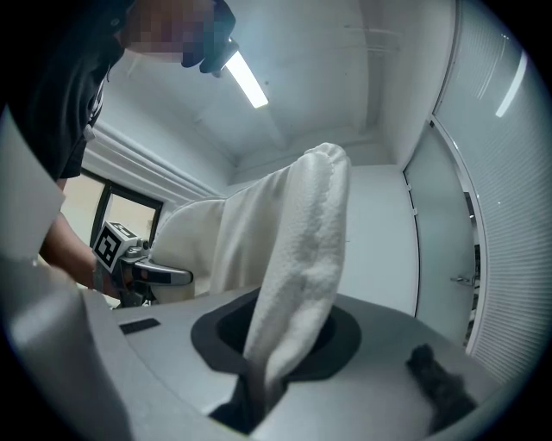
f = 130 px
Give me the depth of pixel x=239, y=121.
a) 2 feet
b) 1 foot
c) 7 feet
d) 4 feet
c) 7 feet
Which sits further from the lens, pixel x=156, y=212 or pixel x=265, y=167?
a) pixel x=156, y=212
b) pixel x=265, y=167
b) pixel x=265, y=167
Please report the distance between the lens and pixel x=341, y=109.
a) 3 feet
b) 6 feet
b) 6 feet
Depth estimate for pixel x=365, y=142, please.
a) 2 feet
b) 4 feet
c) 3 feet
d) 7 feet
d) 7 feet
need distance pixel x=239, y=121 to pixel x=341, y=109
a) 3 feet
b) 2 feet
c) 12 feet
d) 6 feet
d) 6 feet
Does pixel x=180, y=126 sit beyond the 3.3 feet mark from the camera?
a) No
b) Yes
b) Yes
